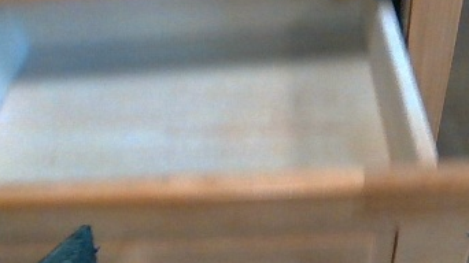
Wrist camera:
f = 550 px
**Question:** Q: lateral offset of the drawer seen at column 135, row 189 from the end effector's fingertips. In cm, please.
**Answer:** Best guess: 5.2 centimeters left.

**Question:** How far ahead of the fingertips is the drawer seen at column 135, row 189, measured along the gripper's pointing direction in cm?
**Answer:** 12.8 centimeters ahead.

